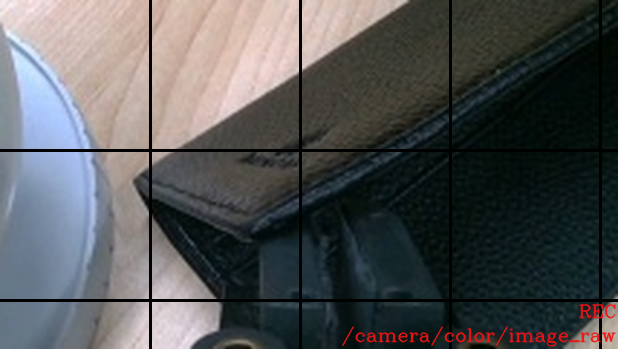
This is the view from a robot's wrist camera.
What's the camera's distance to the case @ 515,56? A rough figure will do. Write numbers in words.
ten centimetres
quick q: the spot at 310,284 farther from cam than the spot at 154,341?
no
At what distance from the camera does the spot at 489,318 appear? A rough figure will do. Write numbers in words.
sixteen centimetres
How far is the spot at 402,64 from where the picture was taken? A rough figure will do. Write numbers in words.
fourteen centimetres
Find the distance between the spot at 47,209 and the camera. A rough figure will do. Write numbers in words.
sixteen centimetres
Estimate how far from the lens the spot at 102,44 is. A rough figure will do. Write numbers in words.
twenty centimetres
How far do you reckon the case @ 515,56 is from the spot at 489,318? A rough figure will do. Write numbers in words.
eight centimetres
